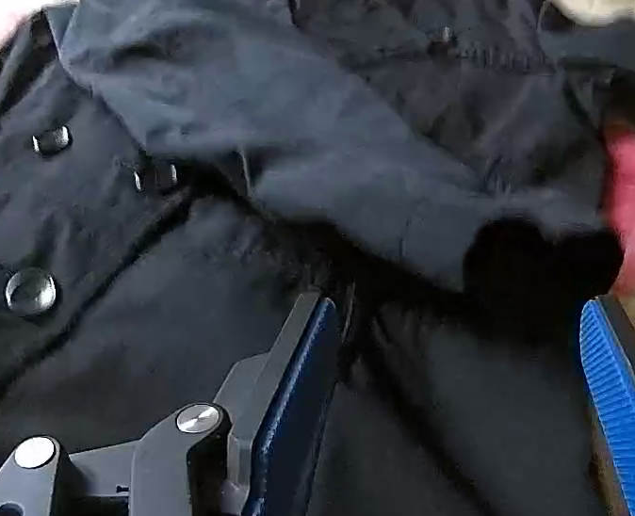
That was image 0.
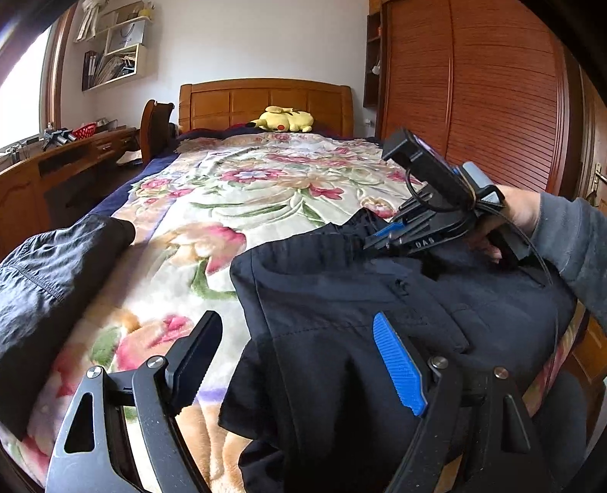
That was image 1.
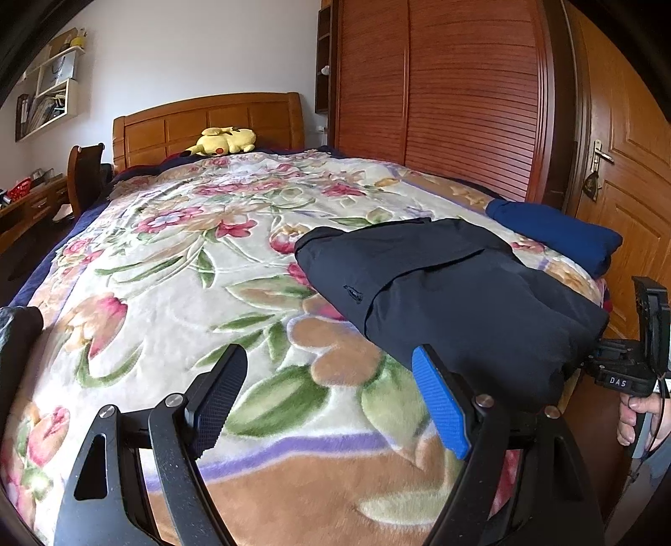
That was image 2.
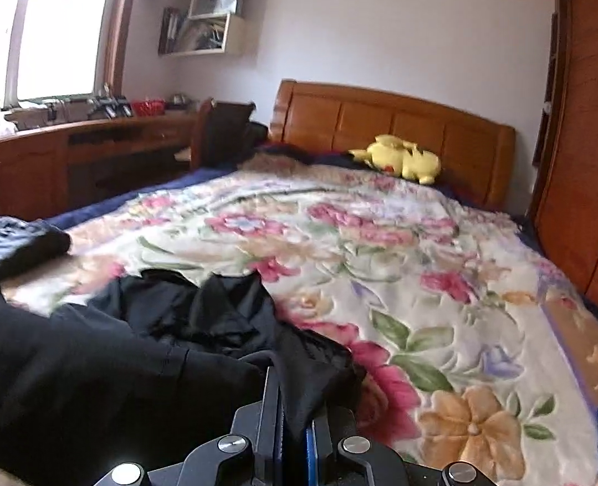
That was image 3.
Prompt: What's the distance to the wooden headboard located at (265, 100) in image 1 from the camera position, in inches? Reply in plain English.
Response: Along the camera's viewing axis, the wooden headboard located at (265, 100) in image 1 is 61 in out.

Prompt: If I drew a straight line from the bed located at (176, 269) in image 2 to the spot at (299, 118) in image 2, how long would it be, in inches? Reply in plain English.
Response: Between the bed located at (176, 269) in image 2 and the spot at (299, 118) in image 2, the distance is 69 in.

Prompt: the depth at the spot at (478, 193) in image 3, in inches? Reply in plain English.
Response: The camera is separated from the spot at (478, 193) in image 3 by 65 in.

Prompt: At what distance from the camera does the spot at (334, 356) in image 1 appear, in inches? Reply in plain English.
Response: In camera coordinates, the spot at (334, 356) in image 1 has a depth of 4 in.

